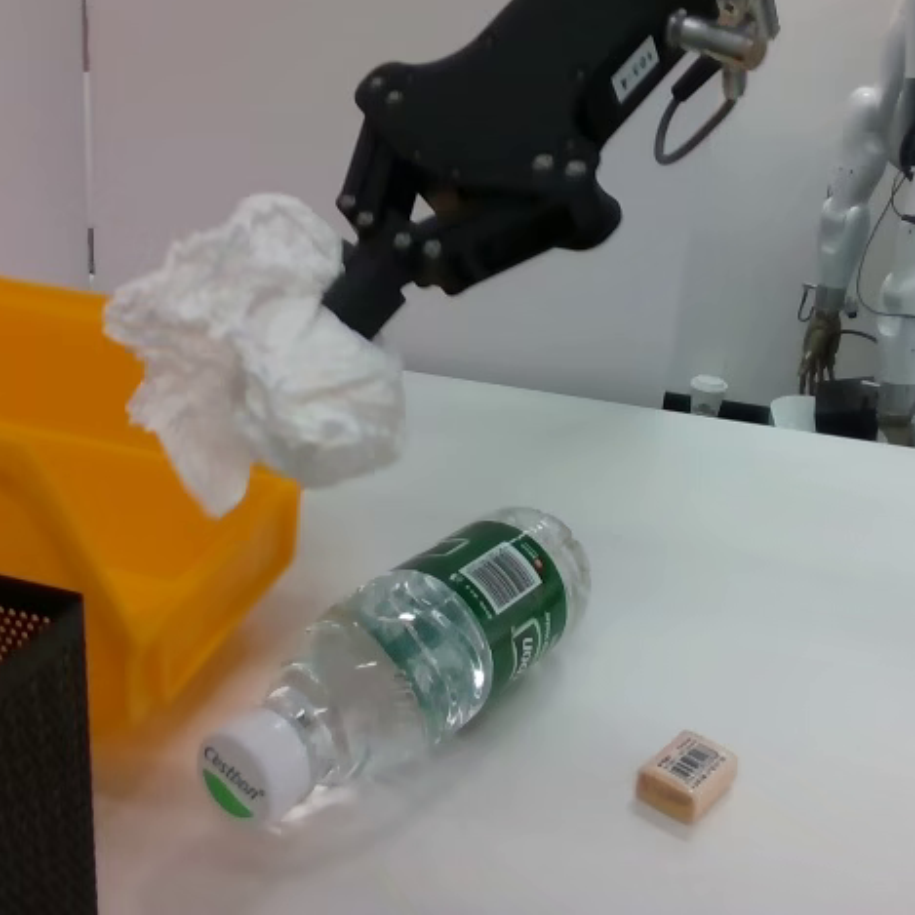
**Question:** Suppose a gust pushed the white cap near (254, 763) leftward in the camera's view. Would that bring it nearer to the bottle near (402, 662) side to side?
Options: no | yes
**Answer:** no

**Question:** Seen from the reverse side of a transparent slide of this photo, which side of the eraser is the bottle near (402, 662) on: right or left?
Options: right | left
**Answer:** right

**Question:** If told to leave out the narrower object, which of the eraser or the bottle near (402, 662) would you keep?
Options: the eraser | the bottle
**Answer:** the bottle

**Question:** If this image were projected onto a thin translucent screen, which side of the white cap near (254, 763) would the eraser seem to be on, left or right, to someone standing behind the screen?
Options: left | right
**Answer:** left

**Question:** A case fits the bottle near (402, 662) snugly. Would there be room to spare if the eraser were put in it instead?
Options: yes | no
**Answer:** yes

